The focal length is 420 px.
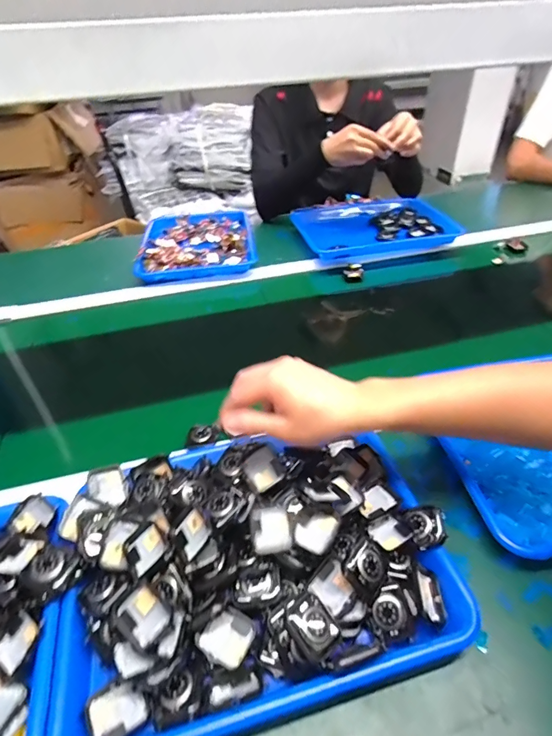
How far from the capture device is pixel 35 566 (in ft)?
1.170

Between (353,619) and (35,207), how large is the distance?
6.224 ft

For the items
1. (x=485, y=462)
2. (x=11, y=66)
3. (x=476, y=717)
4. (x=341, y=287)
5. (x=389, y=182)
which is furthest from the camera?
(x=389, y=182)

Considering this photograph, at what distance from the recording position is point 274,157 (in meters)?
1.033

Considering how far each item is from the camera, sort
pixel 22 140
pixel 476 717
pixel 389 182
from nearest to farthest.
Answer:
pixel 476 717 < pixel 389 182 < pixel 22 140

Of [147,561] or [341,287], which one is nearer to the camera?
[147,561]

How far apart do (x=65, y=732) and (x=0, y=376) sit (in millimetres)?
663

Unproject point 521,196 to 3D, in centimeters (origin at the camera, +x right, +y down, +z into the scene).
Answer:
(68.4, -47.8, 117.1)

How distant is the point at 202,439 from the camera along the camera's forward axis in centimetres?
50.6

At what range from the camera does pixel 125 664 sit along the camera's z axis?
1.050 feet

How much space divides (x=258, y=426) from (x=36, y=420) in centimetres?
68.5

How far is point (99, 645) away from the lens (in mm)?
334

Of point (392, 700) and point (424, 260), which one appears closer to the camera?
point (392, 700)

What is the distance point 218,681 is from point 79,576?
14.5cm

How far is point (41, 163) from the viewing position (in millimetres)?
1561

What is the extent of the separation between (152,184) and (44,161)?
420mm

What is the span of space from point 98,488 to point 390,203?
35.38 inches

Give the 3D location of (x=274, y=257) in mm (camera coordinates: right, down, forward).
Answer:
(-4, -242, 919)

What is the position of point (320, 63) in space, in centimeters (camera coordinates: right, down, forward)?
(3.3, -22.6, 31.3)

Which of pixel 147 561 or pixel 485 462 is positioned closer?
pixel 147 561

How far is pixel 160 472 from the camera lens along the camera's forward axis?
0.443m

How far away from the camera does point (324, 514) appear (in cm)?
38.4

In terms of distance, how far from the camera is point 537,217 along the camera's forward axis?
119.9cm
